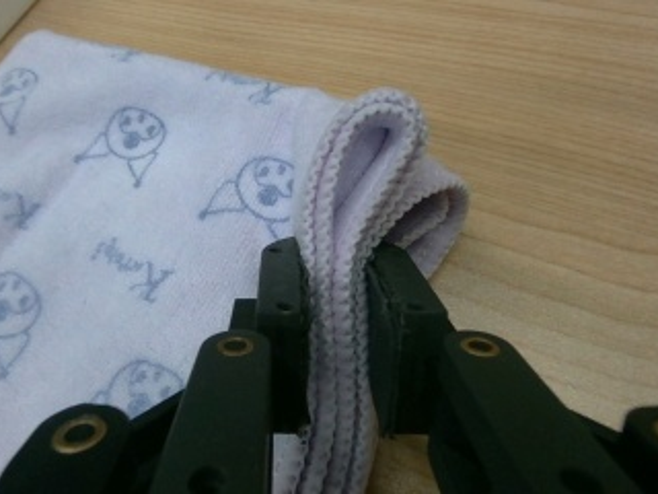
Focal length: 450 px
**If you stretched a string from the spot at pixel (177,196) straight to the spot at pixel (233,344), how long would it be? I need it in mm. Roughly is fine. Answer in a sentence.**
The distance separating the spot at pixel (177,196) and the spot at pixel (233,344) is roughly 63 millimetres.

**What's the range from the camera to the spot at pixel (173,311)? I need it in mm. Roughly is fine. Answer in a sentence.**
The distance from the camera to the spot at pixel (173,311) comes out to 105 millimetres.

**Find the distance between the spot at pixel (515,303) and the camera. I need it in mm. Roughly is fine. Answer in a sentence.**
The picture puts the spot at pixel (515,303) at a depth of 115 millimetres.

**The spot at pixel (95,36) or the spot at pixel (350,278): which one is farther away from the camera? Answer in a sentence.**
Seen from the camera, of the spot at pixel (95,36) and the spot at pixel (350,278) the further one is the spot at pixel (95,36).

